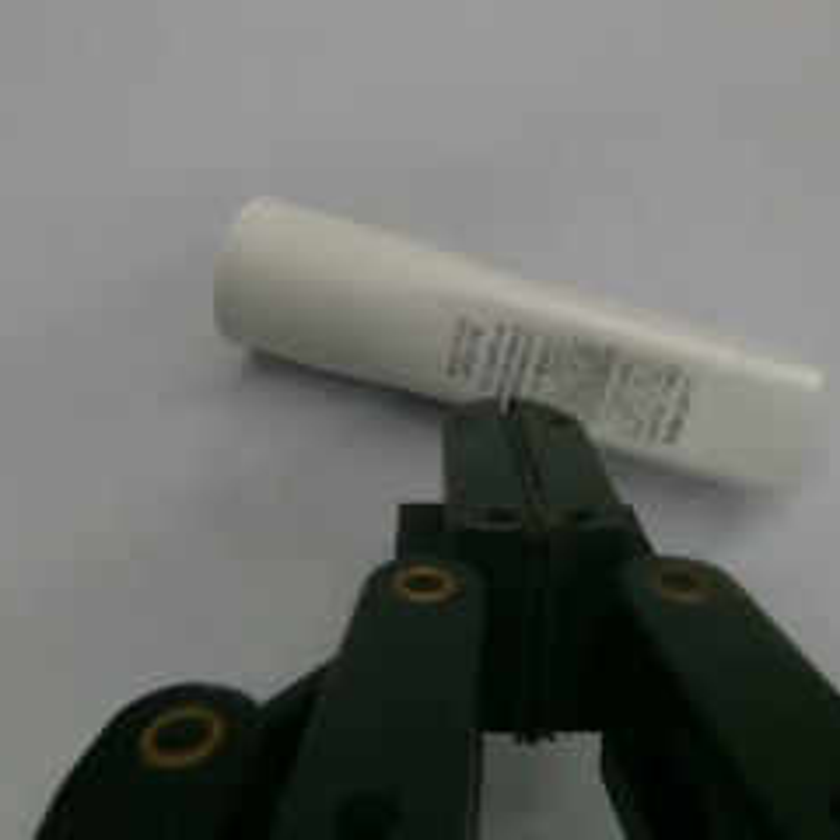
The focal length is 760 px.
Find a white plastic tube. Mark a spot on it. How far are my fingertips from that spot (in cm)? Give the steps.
Where the fingertips would meet: pixel (489, 471), depth ≈ 11.4 cm
White plastic tube: pixel (348, 299), depth ≈ 12.0 cm
Ahead = object depth - fingertip depth = 12.0 - 11.4 = 0.6 cm
Right of the fingertips ≈ -2.2 cm
Down from the fingertips ≈ -2.7 cm
Straight-line distance = √(ahead² + right² + down²) = √(0.6² + (-2.2)² + (-2.7)²) = 3.5 cm
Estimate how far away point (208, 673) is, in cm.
11.0
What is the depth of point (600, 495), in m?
0.081
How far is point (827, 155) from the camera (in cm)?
15.8
